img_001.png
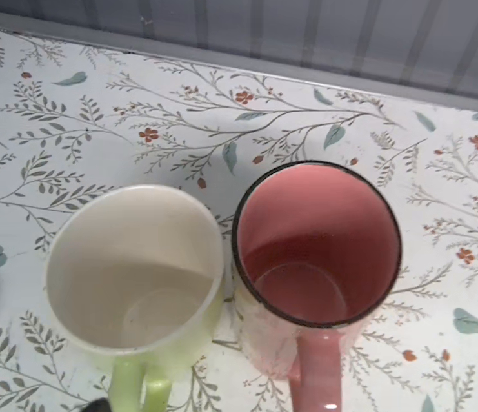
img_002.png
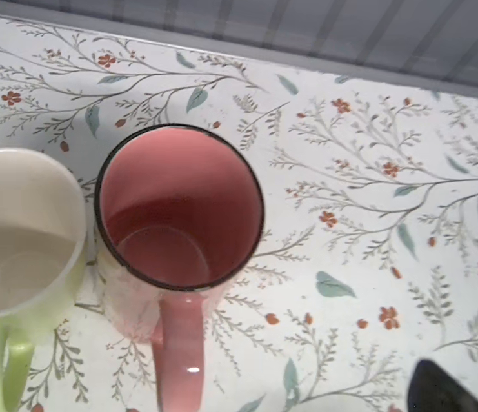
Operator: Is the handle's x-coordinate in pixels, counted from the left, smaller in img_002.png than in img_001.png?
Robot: yes
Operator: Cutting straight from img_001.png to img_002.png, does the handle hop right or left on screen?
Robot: left
